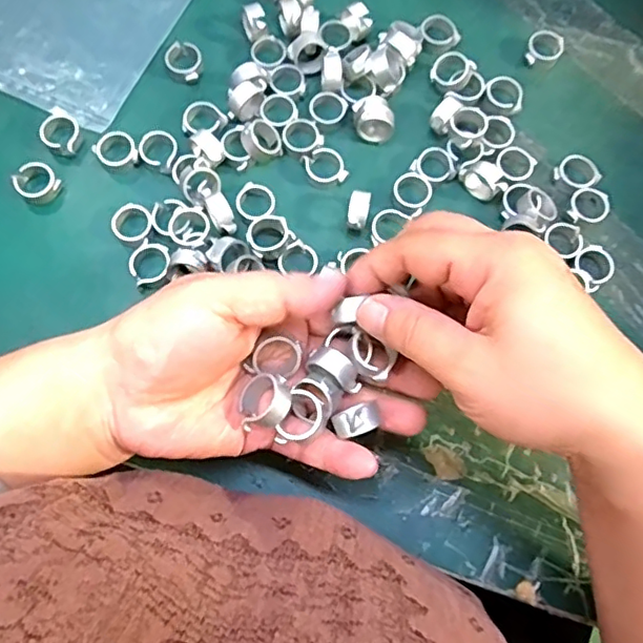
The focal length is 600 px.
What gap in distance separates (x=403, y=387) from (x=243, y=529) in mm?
88

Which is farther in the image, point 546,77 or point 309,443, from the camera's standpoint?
point 546,77

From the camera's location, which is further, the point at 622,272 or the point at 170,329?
the point at 622,272

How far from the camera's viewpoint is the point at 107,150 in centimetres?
33.4

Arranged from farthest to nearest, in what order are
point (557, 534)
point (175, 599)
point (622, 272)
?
point (622, 272) > point (557, 534) > point (175, 599)

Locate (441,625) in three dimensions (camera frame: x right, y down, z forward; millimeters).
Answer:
(40, 102, 200)

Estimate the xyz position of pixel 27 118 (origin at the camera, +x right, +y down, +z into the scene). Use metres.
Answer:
(-0.165, -0.114, 0.335)

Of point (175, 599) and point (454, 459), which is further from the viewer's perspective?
point (454, 459)

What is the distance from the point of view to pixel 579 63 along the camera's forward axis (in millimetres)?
360

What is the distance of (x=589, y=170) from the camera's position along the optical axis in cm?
33.1

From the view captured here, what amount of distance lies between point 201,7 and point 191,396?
0.840ft

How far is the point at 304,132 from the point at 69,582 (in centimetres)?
25.9

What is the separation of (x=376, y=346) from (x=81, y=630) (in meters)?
0.15

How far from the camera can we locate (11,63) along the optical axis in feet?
1.12

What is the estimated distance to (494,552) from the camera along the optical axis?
0.932 ft

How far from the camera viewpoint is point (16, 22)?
0.35 metres

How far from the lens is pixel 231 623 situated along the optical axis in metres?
0.18

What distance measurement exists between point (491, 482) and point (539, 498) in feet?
0.08

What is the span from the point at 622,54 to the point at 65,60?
332mm

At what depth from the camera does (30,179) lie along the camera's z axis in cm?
32.3

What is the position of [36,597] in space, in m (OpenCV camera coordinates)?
(-0.074, 0.072, 0.156)

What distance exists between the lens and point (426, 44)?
0.35m

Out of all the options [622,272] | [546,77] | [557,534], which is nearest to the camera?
[557,534]
